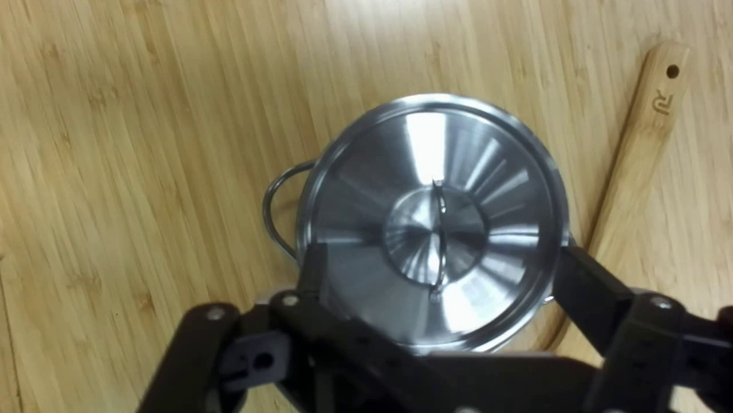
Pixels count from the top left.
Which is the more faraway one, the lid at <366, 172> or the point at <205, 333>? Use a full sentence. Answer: Checking the lid at <366, 172> against the point at <205, 333>, the farther from the camera turns out to be the lid at <366, 172>.
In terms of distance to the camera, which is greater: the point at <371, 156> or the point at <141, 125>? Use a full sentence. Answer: Given the point at <371, 156> and the point at <141, 125>, the farther one from the lens is the point at <141, 125>.
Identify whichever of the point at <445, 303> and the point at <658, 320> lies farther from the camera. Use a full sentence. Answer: For the point at <445, 303> versus the point at <658, 320>, the deeper object is the point at <445, 303>.
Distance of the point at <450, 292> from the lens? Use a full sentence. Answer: The point at <450, 292> is at a depth of 18.2 cm.
